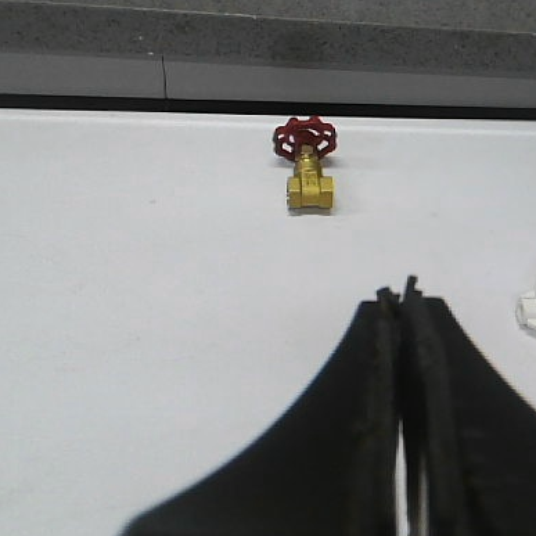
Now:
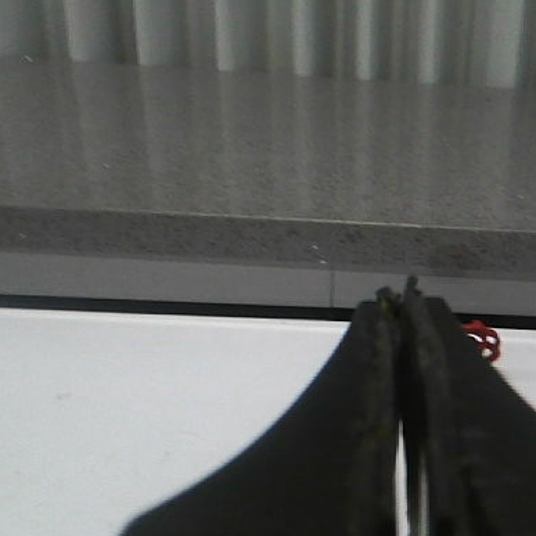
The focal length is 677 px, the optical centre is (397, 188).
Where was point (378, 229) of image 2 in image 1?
[210, 19]
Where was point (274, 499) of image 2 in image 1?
on the gripper
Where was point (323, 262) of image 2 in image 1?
[150, 53]
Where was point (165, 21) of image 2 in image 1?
out of view
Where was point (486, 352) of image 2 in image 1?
[324, 144]
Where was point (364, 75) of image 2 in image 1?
out of view
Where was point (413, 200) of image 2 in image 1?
out of view
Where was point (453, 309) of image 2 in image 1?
[295, 99]
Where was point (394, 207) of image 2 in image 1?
out of view
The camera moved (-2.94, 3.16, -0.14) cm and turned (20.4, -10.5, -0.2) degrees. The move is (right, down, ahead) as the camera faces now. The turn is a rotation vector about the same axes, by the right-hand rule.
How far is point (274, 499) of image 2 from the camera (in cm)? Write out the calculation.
Match in image 1: it moves with the camera, so can't triangulate
Depth ~ 6.2 cm
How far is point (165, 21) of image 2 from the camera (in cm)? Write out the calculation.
Match in image 1: out of view, so can't triangulate
Depth ~ 113.4 cm
